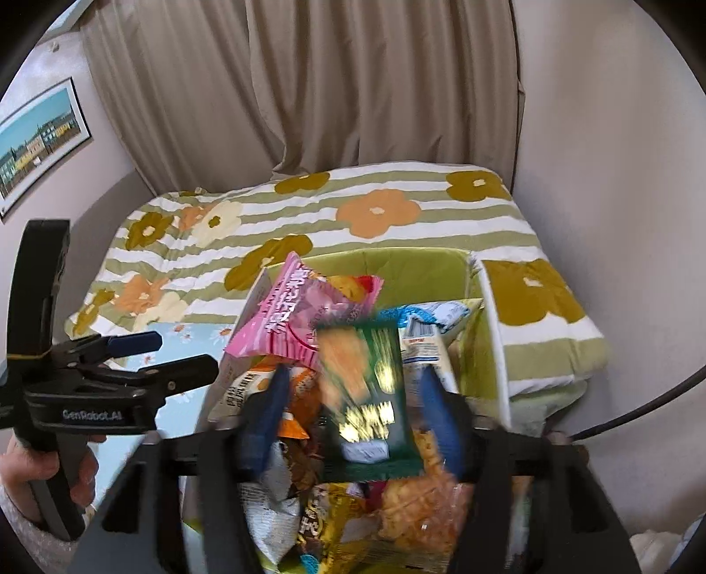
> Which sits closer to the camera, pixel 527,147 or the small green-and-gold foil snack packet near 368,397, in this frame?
The small green-and-gold foil snack packet near 368,397.
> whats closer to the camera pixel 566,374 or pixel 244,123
Pixel 566,374.
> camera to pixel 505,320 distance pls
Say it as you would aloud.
Four hundred ninety-one millimetres.
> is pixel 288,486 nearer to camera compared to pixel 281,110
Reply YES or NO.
YES.
